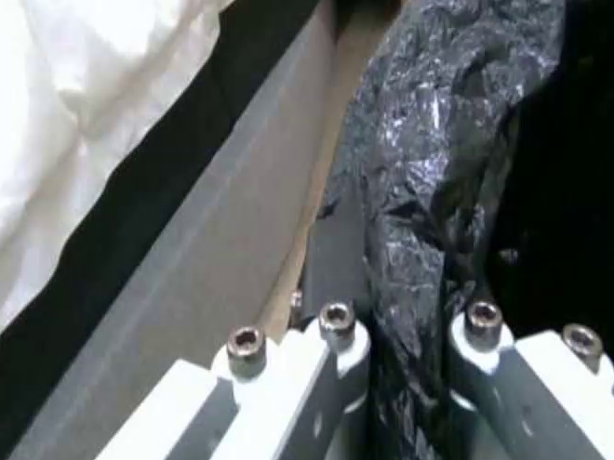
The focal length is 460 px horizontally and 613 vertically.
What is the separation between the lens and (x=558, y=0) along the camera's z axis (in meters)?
0.12

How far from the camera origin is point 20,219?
14.20 inches

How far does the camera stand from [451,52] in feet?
0.38

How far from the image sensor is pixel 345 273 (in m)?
0.11

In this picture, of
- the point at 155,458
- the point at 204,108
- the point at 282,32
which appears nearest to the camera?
the point at 155,458

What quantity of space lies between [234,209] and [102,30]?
0.863ft

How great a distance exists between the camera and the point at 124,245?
1.665 ft

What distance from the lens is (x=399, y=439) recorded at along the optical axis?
0.317ft

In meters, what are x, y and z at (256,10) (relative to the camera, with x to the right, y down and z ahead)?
(-0.081, -0.266, 0.732)

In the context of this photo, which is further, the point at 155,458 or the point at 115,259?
the point at 115,259

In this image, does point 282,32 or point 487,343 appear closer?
point 487,343

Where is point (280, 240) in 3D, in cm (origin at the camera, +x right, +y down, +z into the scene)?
(-4.2, 1.3, 74.5)

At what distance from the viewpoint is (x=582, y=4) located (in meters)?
0.13

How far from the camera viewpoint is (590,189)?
182 mm

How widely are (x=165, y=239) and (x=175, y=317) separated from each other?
0.236 feet

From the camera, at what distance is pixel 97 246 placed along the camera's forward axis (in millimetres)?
474

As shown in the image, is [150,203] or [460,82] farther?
[150,203]

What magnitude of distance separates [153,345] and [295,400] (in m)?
0.47

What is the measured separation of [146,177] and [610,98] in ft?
1.56

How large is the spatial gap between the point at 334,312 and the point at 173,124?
510mm

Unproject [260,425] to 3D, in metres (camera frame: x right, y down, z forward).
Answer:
(-0.007, 0.024, 0.075)

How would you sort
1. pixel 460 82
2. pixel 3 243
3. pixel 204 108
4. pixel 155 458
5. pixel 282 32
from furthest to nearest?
pixel 282 32 → pixel 204 108 → pixel 3 243 → pixel 460 82 → pixel 155 458

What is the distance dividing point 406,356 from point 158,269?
1.558 ft
